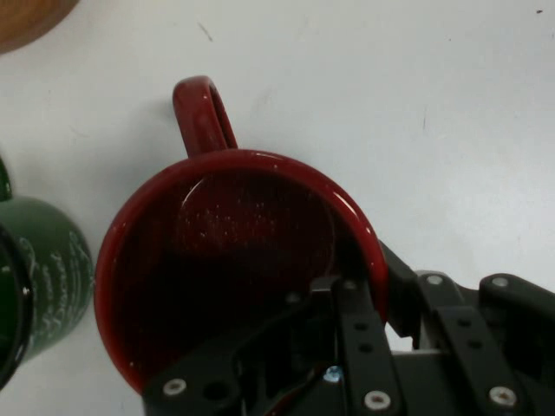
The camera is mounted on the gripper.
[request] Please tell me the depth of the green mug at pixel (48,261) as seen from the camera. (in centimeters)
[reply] 22.3 cm
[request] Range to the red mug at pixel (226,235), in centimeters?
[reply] 22.7 cm
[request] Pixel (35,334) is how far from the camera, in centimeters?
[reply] 21.1 cm
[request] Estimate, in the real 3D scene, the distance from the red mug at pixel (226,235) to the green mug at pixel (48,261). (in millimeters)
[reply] 75 mm
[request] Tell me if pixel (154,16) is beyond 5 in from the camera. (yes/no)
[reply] Yes
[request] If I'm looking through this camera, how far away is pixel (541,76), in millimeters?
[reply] 259 mm
